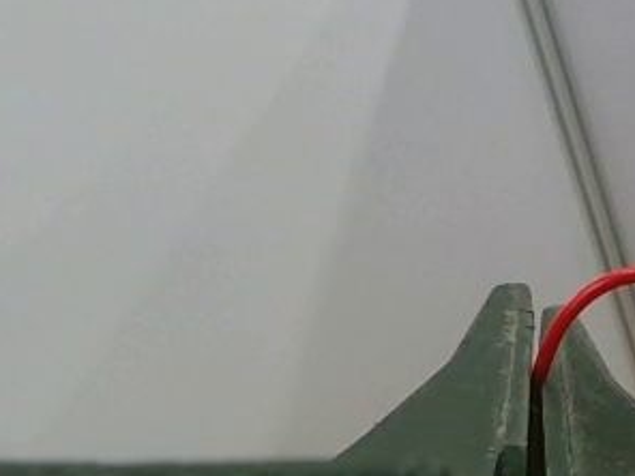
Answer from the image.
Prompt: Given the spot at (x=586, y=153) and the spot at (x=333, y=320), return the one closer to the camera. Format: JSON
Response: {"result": "spot at (x=333, y=320)"}

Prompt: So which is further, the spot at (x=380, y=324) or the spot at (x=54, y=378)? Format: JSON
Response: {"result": "spot at (x=380, y=324)"}

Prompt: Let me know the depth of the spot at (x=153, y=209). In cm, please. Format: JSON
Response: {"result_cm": 78.2}

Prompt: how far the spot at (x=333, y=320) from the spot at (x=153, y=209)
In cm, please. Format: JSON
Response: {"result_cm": 19.5}

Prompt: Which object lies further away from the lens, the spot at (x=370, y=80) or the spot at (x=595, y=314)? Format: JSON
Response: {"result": "spot at (x=595, y=314)"}

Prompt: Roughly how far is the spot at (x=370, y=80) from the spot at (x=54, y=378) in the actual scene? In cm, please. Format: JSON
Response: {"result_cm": 38.4}

